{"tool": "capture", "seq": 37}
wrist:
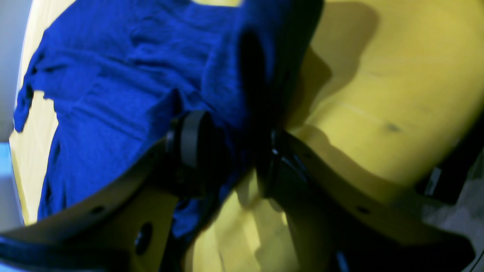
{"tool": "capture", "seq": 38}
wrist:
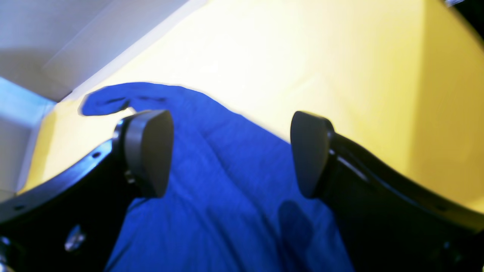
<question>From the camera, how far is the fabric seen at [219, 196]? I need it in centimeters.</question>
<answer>27.9</answer>
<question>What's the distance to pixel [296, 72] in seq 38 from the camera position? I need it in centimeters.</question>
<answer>30.3</answer>
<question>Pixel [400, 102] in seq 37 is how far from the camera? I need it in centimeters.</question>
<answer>9.5</answer>
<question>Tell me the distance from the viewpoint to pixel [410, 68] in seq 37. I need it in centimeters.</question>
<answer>9.3</answer>
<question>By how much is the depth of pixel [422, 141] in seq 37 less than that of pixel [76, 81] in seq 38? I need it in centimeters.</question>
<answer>52.1</answer>
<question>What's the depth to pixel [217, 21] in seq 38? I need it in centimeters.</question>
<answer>42.8</answer>
